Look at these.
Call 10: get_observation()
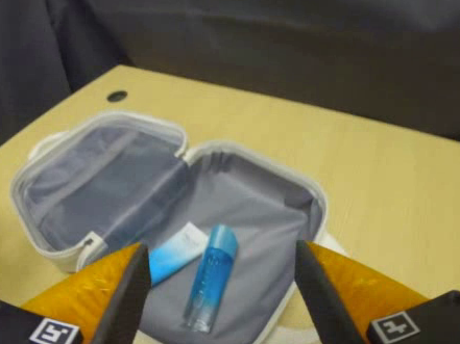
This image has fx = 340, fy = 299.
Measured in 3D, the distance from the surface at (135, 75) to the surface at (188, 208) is 50cm.
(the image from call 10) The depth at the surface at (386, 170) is 51cm.
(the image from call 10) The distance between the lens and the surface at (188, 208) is 46cm.
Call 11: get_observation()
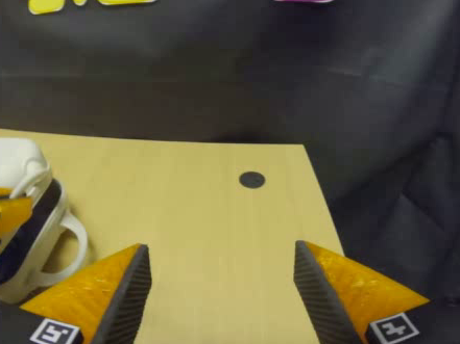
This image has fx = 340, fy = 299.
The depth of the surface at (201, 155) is 78cm.
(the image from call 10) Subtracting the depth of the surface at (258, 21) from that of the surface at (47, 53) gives 11cm.
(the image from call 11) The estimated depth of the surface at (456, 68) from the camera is 71cm.
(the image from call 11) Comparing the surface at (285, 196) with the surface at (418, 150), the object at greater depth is the surface at (418, 150).
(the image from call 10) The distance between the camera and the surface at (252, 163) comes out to 45cm.
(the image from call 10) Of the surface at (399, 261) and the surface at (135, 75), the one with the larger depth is the surface at (135, 75).
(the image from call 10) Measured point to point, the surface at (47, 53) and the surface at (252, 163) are 65cm apart.
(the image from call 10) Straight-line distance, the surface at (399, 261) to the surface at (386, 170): 18cm.
